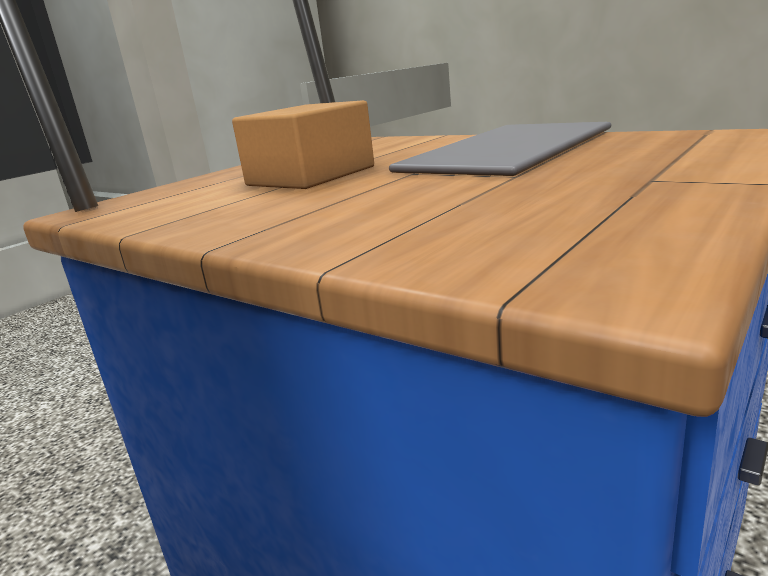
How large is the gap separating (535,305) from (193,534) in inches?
27.06

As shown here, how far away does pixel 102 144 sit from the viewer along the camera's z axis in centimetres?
366.8

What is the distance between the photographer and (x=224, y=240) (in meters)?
0.51

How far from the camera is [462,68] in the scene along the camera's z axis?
3635mm

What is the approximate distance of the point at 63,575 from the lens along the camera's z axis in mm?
1144

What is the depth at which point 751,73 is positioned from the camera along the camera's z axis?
8.959ft

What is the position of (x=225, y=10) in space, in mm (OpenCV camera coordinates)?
(-927, -1623, 3269)

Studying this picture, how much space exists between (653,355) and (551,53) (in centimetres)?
342.0

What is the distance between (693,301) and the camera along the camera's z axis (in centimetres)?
29.4

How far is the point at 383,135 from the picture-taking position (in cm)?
421.5

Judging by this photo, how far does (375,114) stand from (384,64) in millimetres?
1315

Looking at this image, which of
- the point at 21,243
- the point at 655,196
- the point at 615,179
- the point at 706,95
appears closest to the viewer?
the point at 655,196

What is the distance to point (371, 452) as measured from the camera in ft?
1.52

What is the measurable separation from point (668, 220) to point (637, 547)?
0.763ft

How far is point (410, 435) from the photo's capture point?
1.390ft

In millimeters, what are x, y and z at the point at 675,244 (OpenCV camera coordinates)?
(195, -29, 373)

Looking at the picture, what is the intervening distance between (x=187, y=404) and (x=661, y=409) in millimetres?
517

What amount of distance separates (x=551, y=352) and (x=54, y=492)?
1.50 meters

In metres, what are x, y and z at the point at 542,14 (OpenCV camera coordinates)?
(0.912, -1.574, 3.218)

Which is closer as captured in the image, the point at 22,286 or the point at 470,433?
the point at 470,433

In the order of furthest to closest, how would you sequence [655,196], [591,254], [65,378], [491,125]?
1. [491,125]
2. [65,378]
3. [655,196]
4. [591,254]

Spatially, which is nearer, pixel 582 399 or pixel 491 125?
pixel 582 399
